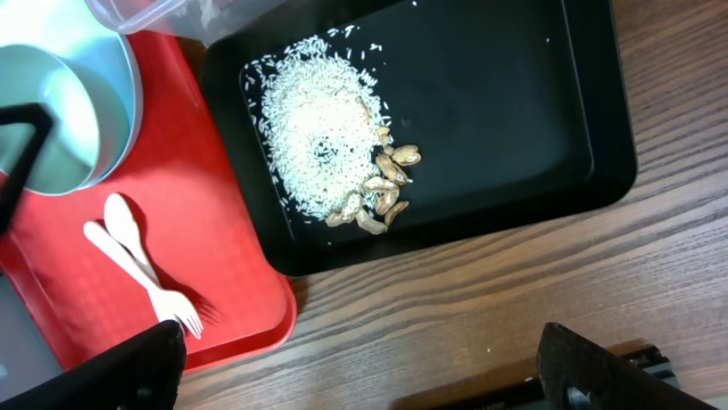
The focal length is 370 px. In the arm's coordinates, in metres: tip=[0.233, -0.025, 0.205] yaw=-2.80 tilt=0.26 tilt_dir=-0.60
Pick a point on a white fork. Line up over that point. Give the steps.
White fork: pixel (171, 297)
Where the gripper would land: (403, 191)
Error right in the picture: about -0.223 m
Error up in the picture: about -0.113 m
Picture right, in the arm's axes = (cos(yaw), sin(yaw)) = (cos(-2.80), sin(-2.80)) = (-0.942, -0.335)
Picture up, in the arm's axes = (-sin(yaw), cos(yaw)) = (0.335, -0.942)
Move = error right * picture right + error up * picture up = -0.223 * (-0.942, -0.335) + (-0.113) * (0.335, -0.942) = (0.172, 0.181) m
New position = tip + move = (0.233, -0.025) + (0.172, 0.181) = (0.405, 0.156) m
Distance to move = sqrt(0.172^2 + 0.181^2) = 0.250 m
Already lined up (within 0.02 m)? 0.250 >= 0.02, so no
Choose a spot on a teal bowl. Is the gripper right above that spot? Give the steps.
Teal bowl: pixel (87, 141)
Where the gripper would land: (403, 191)
Error right in the picture: about -0.296 m
Error up in the picture: about 0.036 m
Picture right, in the arm's axes = (cos(yaw), sin(yaw)) = (cos(-2.80), sin(-2.80)) = (-0.942, -0.335)
Picture up, in the arm's axes = (-sin(yaw), cos(yaw)) = (0.335, -0.942)
Move = error right * picture right + error up * picture up = -0.296 * (-0.942, -0.335) + 0.036 * (0.335, -0.942) = (0.291, 0.065) m
New position = tip + move = (0.233, -0.025) + (0.291, 0.065) = (0.524, 0.040) m
Distance to move = sqrt(0.291^2 + 0.065^2) = 0.298 m
Lined up (within 0.02 m)? 0.298 >= 0.02, so no
